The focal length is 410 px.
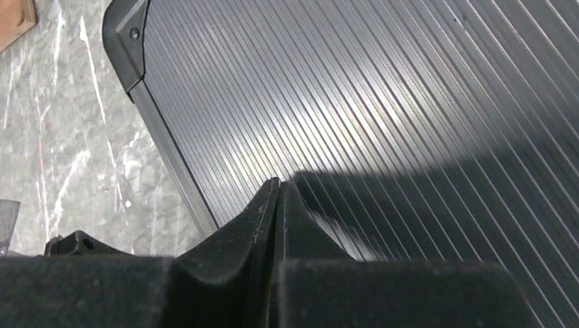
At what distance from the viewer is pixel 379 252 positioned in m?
0.137

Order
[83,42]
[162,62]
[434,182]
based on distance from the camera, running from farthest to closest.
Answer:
1. [83,42]
2. [162,62]
3. [434,182]

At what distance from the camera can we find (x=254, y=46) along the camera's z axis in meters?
0.149

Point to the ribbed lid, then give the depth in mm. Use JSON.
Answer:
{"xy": [415, 57], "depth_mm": 119}

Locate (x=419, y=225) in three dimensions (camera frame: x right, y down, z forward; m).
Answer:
(0.041, 0.019, 0.128)

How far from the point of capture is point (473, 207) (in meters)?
0.119

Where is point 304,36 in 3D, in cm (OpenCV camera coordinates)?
(0.5, -4.4, 13.8)

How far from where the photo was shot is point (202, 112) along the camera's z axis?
16.9 centimetres

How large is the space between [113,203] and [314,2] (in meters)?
0.318

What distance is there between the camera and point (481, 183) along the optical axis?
0.116 metres

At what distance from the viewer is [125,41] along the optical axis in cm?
18.7

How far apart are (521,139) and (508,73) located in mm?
18

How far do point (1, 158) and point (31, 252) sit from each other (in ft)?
0.389

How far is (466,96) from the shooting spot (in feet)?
0.373

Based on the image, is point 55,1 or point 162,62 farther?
point 55,1

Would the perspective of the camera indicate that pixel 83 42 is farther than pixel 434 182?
Yes

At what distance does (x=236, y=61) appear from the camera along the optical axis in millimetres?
155
